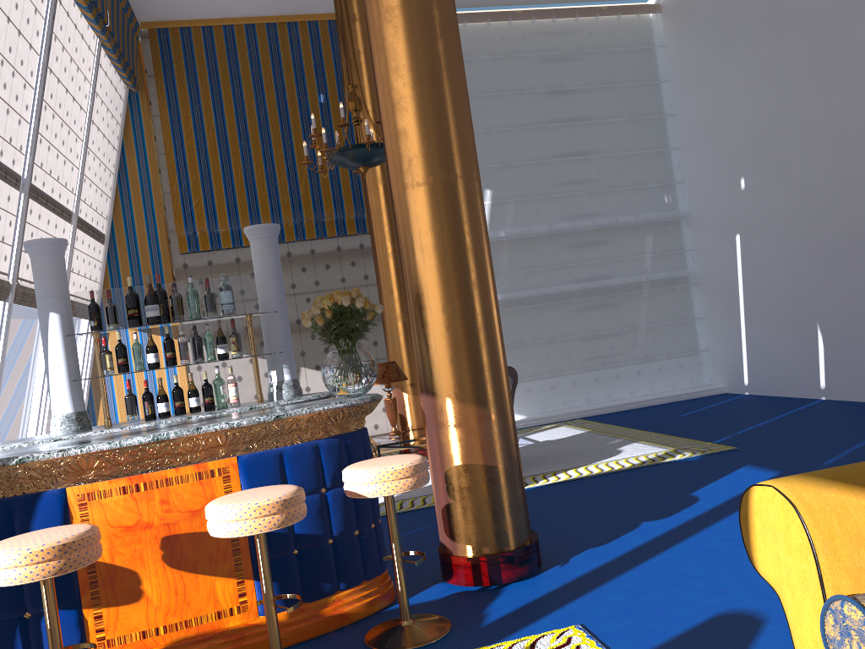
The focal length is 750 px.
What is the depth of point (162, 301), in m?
4.45
